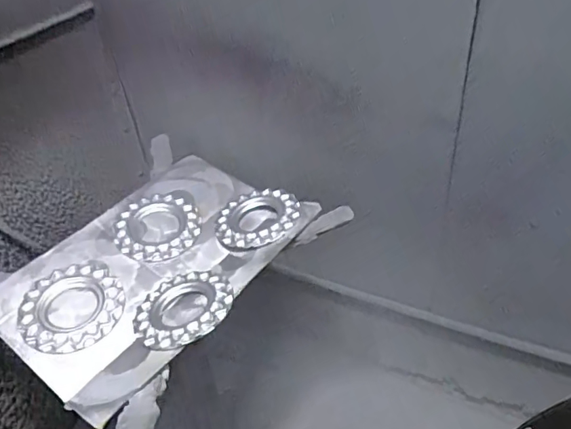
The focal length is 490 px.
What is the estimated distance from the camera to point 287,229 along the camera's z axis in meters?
0.892

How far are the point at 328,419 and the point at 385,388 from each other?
18.3 centimetres

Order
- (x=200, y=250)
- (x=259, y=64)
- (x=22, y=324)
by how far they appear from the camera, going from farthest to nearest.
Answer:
(x=259, y=64) > (x=200, y=250) > (x=22, y=324)

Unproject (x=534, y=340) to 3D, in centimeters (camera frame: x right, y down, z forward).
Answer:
(62.4, 31.6, 122.4)

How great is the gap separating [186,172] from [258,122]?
244mm

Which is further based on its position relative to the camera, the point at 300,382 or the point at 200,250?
the point at 300,382

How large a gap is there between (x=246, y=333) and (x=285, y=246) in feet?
2.124

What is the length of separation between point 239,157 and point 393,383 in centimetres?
77.6

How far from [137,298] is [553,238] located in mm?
925

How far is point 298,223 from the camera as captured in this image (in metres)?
0.896

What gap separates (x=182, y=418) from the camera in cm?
140.4

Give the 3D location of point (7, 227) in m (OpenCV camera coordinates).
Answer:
(-0.612, 0.028, 1.075)

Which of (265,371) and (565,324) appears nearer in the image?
(565,324)

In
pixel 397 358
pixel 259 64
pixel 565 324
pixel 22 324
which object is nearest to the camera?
pixel 22 324

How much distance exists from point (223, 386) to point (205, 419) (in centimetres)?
10.0

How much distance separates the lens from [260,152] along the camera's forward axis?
131.9 centimetres

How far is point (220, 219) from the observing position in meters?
0.964

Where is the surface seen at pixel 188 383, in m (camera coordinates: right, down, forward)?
(-0.283, 0.496, 1.429)

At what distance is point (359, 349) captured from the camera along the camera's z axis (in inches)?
56.24

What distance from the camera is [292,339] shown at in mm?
1455

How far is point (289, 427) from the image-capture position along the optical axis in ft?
4.541

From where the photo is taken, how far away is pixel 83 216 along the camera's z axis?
1277mm

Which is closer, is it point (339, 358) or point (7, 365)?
point (7, 365)
